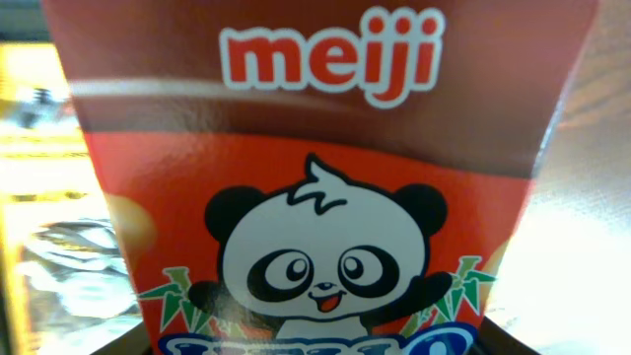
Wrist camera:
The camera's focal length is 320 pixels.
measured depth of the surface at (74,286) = 0.186 m
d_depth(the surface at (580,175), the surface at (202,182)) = 0.267 m
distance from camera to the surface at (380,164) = 0.041 m
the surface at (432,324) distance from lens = 0.056 m
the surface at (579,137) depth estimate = 0.300 m
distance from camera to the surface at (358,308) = 0.053 m
